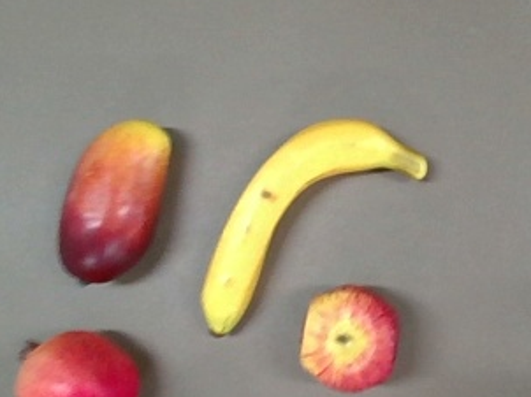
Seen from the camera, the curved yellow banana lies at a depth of 46.4 cm.
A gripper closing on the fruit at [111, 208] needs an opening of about 6.2 cm.
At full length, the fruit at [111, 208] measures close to 11.6 cm.
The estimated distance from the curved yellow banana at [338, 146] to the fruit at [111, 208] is 15.9 cm.
